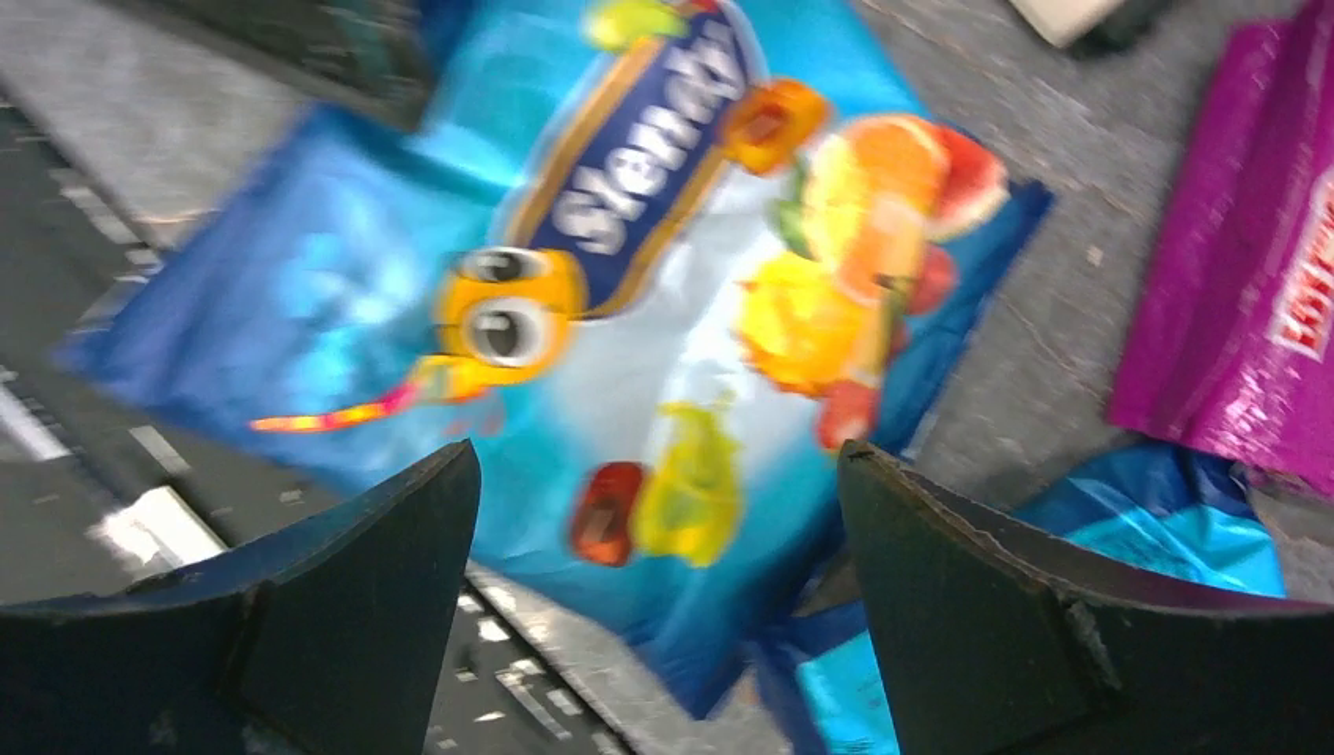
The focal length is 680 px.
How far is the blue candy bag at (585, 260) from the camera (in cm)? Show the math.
True size: about 17.7 cm
Edge pixels: (322, 107), (906, 447)
Size in pixels = sqrt((906 - 322)^2 + (447 - 107)^2) = 676 px
Distance = focal length * true size / size in pixels = 680 * 17.7 / 676 = 17.8 cm
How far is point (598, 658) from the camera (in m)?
0.223
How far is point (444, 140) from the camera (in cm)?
14.7
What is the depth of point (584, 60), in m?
0.152
